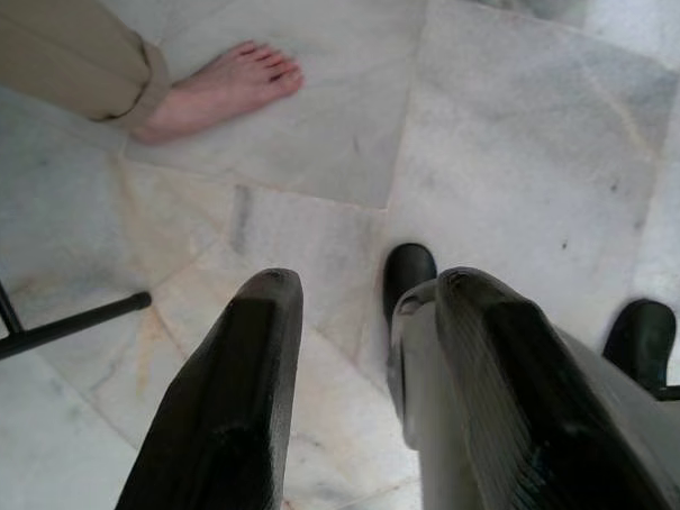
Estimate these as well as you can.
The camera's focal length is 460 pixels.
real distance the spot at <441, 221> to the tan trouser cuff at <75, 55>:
0.451 m
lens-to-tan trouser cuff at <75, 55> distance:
0.403 m
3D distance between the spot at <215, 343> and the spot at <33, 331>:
0.543 m
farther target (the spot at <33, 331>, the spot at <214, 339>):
the spot at <33, 331>
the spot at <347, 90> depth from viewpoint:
0.620 m
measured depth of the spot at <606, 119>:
0.594 m
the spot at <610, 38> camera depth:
0.590 m
